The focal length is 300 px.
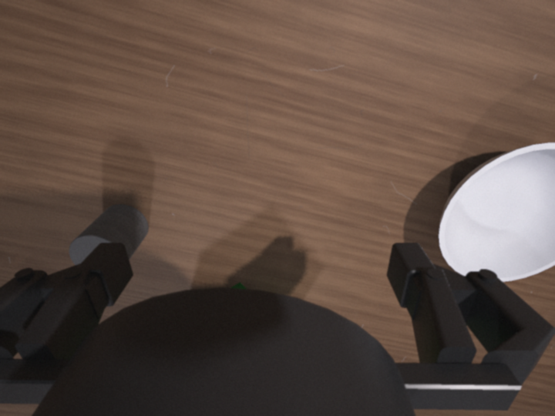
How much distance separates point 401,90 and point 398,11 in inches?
1.38

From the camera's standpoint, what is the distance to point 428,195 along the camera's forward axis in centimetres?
18.3

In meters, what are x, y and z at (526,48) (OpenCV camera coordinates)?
(0.121, -0.077, 0.146)

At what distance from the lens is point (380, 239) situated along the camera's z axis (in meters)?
0.20

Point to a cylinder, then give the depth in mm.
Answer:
(111, 229), 163 mm

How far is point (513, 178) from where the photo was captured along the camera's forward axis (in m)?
0.17

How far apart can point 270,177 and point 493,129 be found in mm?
125

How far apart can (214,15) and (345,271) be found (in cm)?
17.0

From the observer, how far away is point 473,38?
14.4 centimetres

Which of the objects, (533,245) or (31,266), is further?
(31,266)

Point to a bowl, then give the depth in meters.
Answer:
[503,216], 0.185 meters

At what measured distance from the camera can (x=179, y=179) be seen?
179 millimetres

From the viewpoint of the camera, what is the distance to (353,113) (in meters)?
0.16

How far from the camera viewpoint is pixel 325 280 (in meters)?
0.21

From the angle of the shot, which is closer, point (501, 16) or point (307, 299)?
point (501, 16)

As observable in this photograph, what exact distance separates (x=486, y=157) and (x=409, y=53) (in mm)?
76

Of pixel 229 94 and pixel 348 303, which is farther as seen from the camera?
pixel 348 303

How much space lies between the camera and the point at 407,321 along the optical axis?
0.23 metres

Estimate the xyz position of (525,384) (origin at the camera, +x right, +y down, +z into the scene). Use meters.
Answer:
(0.222, 0.159, 0.271)
